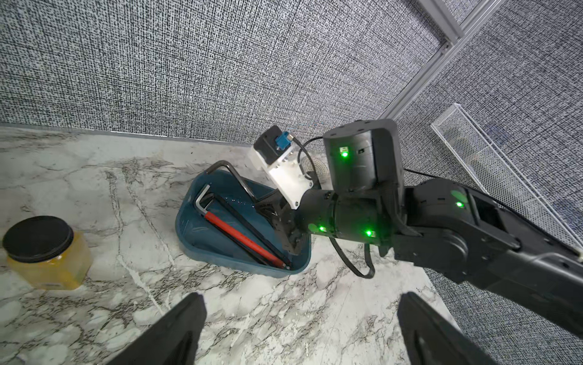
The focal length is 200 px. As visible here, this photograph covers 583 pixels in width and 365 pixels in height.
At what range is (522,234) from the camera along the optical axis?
167 millimetres

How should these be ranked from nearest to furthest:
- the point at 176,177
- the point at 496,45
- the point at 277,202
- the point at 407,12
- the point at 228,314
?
the point at 277,202 → the point at 228,314 → the point at 176,177 → the point at 407,12 → the point at 496,45

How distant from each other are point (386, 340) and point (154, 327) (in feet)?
1.731

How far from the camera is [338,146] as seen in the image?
175mm

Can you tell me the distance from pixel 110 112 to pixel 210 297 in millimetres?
381

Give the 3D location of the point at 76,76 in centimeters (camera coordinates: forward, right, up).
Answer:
(33.9, -36.8, 17.0)

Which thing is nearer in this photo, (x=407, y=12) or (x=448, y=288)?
(x=407, y=12)

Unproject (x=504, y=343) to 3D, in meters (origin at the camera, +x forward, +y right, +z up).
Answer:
(0.547, 0.560, -0.399)

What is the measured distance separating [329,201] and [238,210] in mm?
270

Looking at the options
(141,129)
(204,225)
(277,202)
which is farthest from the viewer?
(141,129)

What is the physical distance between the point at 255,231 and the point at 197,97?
0.992 feet

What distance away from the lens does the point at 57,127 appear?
358mm

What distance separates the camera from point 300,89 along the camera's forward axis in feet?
1.803

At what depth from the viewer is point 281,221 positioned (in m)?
0.257

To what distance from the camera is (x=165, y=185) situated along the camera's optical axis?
39.2 cm

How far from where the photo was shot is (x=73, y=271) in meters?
0.236

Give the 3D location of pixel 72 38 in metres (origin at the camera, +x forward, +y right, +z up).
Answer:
(0.308, -0.340, 0.208)

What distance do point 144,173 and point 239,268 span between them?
0.247m

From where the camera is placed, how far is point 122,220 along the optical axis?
327 mm

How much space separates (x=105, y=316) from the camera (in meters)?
0.262

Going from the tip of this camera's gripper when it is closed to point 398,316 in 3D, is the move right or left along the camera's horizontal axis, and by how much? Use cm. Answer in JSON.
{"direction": "right", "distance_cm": 4.8}

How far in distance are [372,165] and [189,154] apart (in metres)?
0.421

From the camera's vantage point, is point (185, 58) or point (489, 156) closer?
point (185, 58)

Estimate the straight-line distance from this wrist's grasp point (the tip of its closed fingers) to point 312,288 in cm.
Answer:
36.6

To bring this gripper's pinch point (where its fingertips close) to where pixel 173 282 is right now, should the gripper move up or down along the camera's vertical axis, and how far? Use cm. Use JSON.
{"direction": "down", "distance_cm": 9.0}

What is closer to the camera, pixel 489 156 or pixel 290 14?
pixel 290 14

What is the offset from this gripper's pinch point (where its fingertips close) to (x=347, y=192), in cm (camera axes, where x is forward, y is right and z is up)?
(10.0, 4.8, 4.5)
